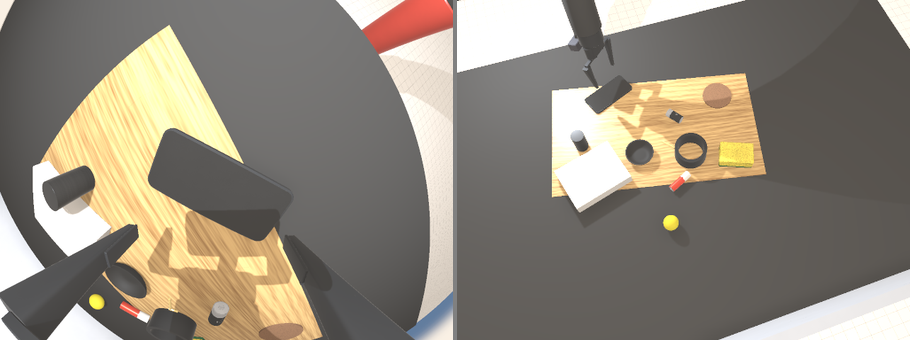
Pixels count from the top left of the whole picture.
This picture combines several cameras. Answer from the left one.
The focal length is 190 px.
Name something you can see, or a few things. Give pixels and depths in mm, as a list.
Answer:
- bowl (127,280): 262 mm
- cylinder (68,187): 165 mm
- box (68,220): 199 mm
- battery (218,313): 224 mm
- phone (217,185): 181 mm
- hex key (169,306): 267 mm

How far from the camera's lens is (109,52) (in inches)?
6.37

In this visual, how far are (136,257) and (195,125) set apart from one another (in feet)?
0.71

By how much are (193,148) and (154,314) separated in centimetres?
34.2

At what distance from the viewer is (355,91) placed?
14.4cm

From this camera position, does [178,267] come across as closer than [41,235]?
Yes

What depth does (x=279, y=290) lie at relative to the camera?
22.6 cm

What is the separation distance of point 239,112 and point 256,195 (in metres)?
0.08

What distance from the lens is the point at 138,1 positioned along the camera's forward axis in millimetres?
139

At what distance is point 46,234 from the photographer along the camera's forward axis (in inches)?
11.74

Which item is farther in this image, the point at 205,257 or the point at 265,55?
the point at 205,257

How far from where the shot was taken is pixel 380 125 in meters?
0.15

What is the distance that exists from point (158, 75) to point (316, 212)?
0.22 metres

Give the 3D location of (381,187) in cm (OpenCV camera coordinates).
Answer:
(18.3, 2.1, 16.6)

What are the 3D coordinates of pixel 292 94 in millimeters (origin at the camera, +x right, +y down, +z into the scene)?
(61, -69, 156)

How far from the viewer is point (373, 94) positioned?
140 mm

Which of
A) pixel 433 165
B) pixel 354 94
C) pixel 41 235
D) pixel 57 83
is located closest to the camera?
pixel 354 94

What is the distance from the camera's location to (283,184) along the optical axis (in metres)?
0.18
